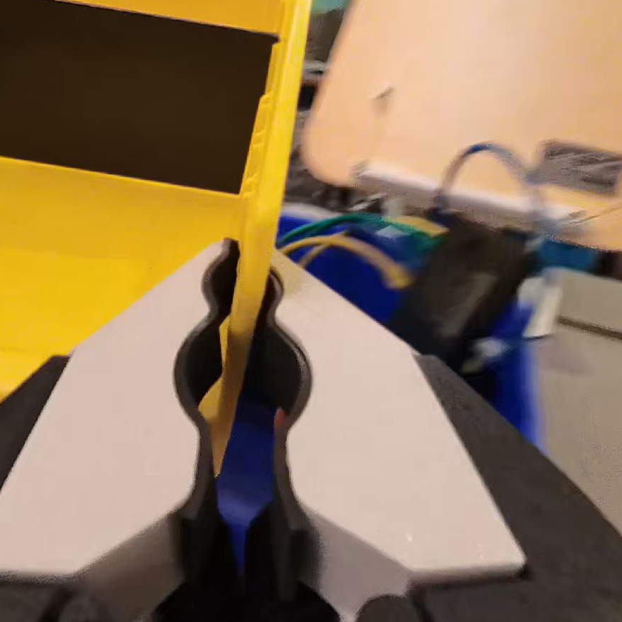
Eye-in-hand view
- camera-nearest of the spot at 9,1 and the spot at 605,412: the spot at 9,1
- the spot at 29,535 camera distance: 6.4 centimetres
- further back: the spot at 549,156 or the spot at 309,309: the spot at 549,156
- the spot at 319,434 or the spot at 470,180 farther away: the spot at 470,180
